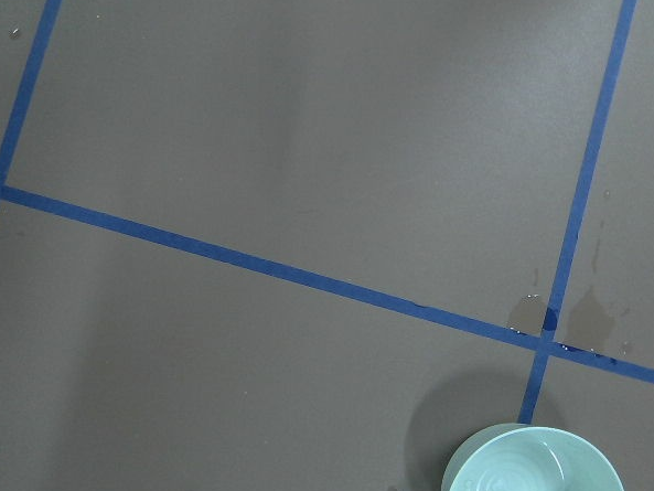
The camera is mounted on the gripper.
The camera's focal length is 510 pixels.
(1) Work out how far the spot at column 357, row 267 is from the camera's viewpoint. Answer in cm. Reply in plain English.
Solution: The spot at column 357, row 267 sits about 36.3 centimetres away.
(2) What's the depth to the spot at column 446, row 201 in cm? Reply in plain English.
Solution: 36.7 centimetres.
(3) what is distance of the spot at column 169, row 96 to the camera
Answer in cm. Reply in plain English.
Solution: Close to 36.0 centimetres.
